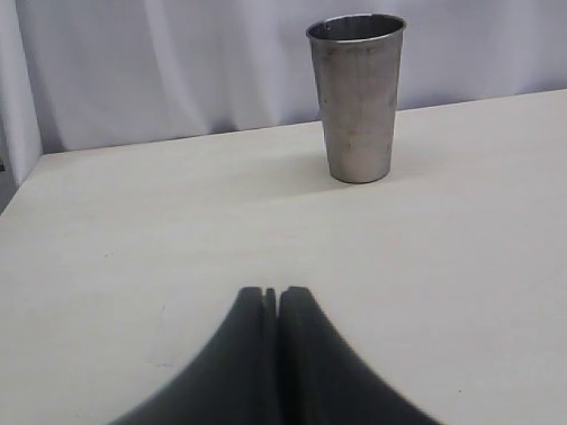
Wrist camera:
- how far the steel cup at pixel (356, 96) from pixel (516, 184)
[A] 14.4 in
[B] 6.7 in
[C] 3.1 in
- B
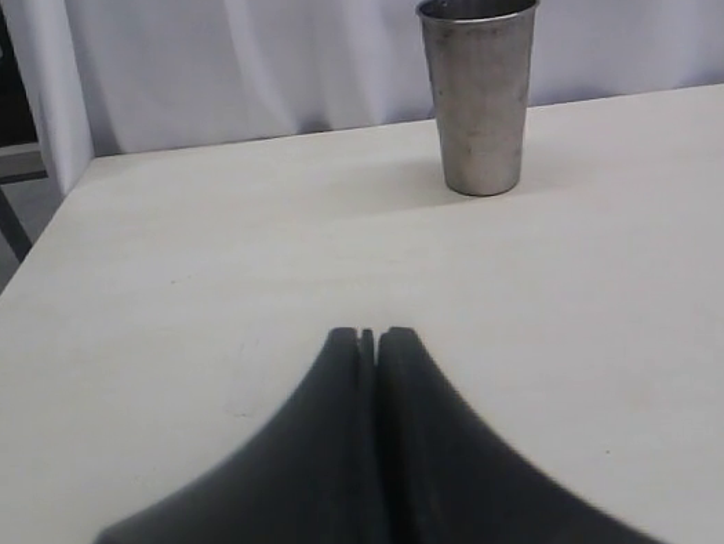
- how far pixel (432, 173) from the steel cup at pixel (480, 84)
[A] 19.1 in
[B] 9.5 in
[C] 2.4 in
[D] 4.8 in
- D
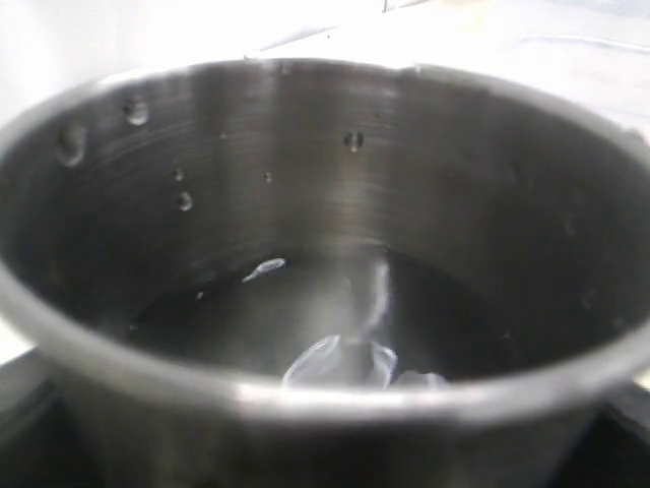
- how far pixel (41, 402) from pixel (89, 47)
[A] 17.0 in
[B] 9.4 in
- A
